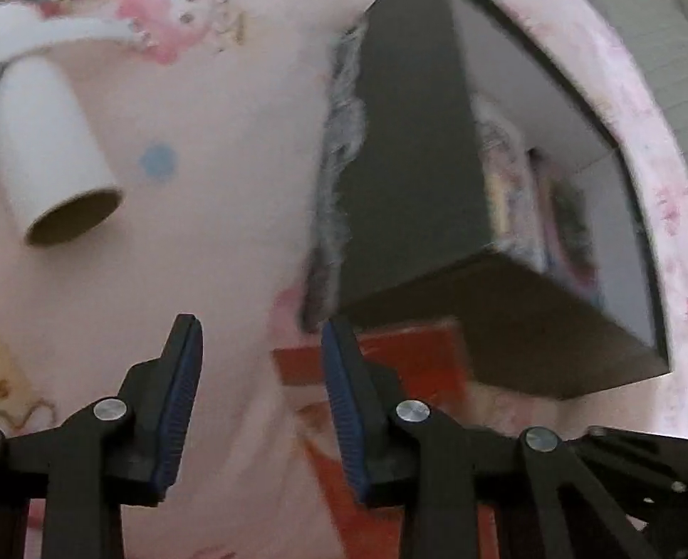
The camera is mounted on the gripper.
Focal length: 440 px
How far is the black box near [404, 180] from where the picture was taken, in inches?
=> 7.1in
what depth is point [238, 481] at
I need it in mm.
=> 173mm
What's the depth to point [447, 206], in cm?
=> 15.6cm
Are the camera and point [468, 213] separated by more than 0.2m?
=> No
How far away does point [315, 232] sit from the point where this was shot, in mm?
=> 219mm
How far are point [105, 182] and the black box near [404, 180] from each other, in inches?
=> 4.7in
